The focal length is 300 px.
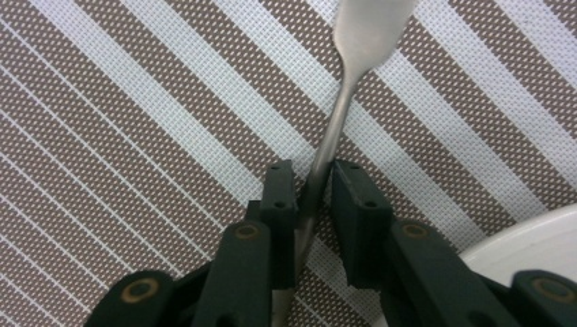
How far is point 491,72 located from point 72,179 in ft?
0.532

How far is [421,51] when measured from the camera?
0.347ft

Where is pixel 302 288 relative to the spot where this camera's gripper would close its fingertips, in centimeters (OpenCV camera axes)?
(-0.4, 4.2, 0.3)

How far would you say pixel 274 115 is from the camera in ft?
0.359

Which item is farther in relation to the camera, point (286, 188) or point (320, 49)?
point (320, 49)

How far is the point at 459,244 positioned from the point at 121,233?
13.2cm

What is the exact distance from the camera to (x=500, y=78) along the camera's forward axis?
106mm

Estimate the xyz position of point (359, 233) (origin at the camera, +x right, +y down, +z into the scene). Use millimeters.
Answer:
(17, 17, 71)

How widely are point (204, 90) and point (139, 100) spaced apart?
0.025 m

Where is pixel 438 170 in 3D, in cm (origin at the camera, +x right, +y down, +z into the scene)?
(5.6, 0.3, 11.0)

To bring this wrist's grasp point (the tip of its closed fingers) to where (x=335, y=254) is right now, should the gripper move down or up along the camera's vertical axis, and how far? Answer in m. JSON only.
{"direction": "down", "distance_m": 0.028}

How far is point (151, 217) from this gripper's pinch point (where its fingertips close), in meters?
0.064

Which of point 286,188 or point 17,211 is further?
point 17,211

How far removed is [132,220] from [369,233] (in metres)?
0.091

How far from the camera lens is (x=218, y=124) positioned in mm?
110

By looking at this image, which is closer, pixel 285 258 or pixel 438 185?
pixel 285 258

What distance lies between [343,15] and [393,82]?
3.0cm

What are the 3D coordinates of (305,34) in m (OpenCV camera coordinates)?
(0.006, -0.046, 0.106)

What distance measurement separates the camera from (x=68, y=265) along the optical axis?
0.117 metres

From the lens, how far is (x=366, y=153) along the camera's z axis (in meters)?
0.110

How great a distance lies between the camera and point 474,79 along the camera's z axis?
10.6 centimetres

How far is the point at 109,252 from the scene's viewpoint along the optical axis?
11.6 centimetres

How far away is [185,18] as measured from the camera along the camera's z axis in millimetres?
106

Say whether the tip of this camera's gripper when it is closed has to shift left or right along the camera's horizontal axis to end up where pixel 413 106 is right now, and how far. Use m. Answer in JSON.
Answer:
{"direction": "right", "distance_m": 0.036}
